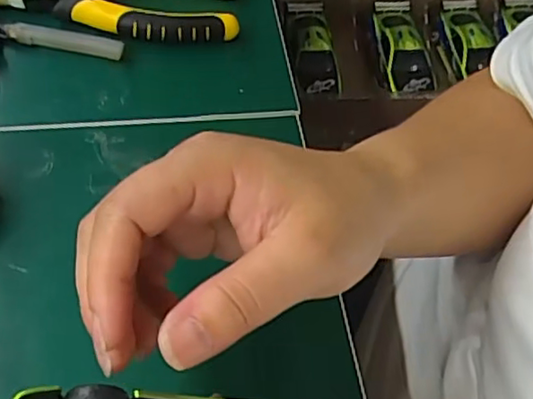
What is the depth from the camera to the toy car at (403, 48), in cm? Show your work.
Opposite edges: (391, 0), (411, 95)
Actual span parallel to the image plane ≈ 10.5 cm
Span in pixels = sqrt((411 - 391)^2 + (95 - 0)^2) = 97 px
Focal length ≈ 610 px
Distance from the camera = focal length * actual span / span in pixels = 610 * 10.5 / 97 = 66.0 cm
